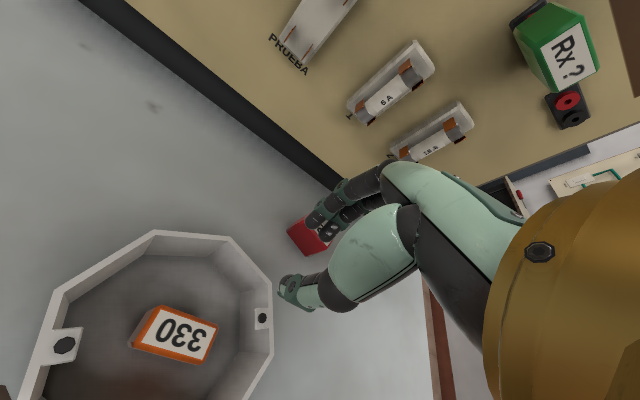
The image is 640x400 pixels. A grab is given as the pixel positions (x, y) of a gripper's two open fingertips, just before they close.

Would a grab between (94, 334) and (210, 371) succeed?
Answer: No

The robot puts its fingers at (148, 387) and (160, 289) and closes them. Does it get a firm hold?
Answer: Yes

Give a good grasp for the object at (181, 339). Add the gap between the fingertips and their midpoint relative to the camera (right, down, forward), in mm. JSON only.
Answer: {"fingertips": [[144, 379], [188, 299]], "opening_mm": 43, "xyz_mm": [-91, 81, 140]}

